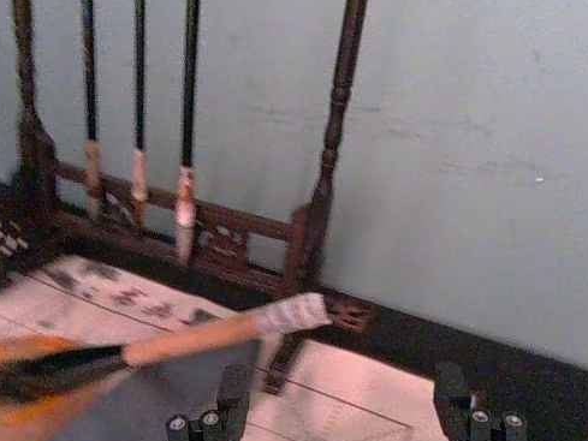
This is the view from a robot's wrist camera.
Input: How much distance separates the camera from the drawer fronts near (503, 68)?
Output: The camera can't see the drawer fronts from here.
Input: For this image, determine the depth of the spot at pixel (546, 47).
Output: roughly 33.6 cm
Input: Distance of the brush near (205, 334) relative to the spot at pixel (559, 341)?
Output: roughly 33.1 cm
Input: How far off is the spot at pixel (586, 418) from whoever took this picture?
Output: roughly 33.9 cm
